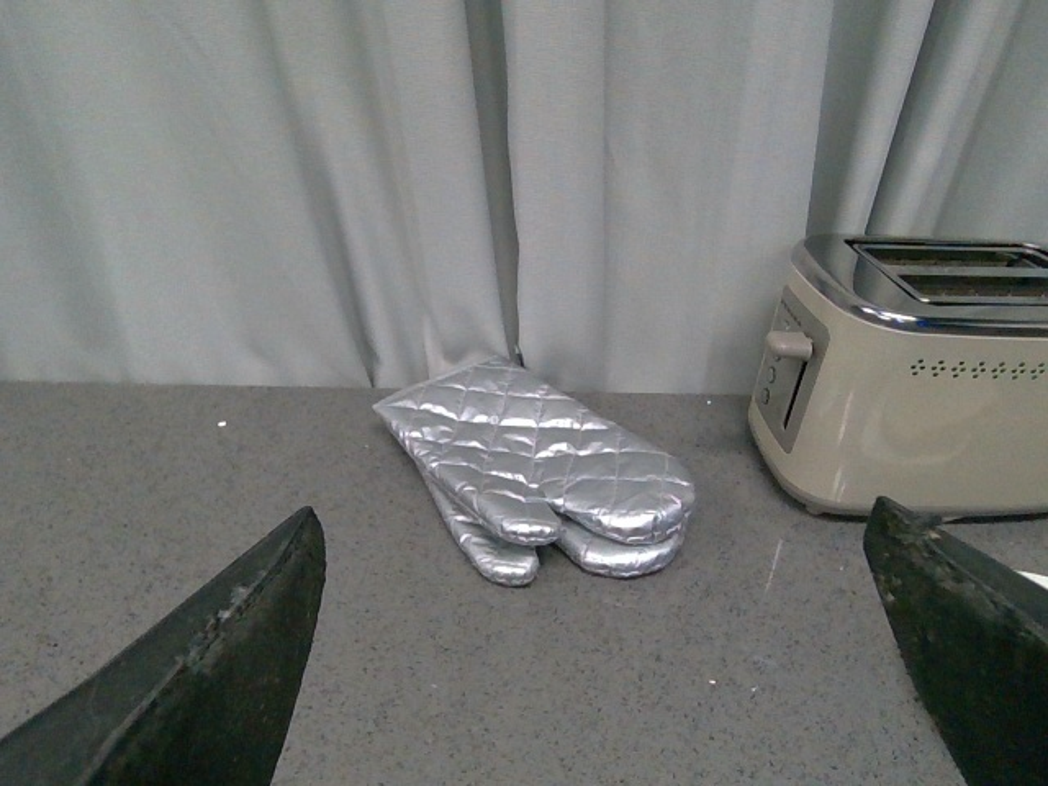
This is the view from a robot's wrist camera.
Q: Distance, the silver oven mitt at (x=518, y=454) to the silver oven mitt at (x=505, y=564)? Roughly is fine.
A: approximately 0.11 m
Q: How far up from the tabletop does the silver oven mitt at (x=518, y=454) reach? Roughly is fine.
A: approximately 0.05 m
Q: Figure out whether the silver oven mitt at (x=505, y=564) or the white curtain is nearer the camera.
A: the silver oven mitt
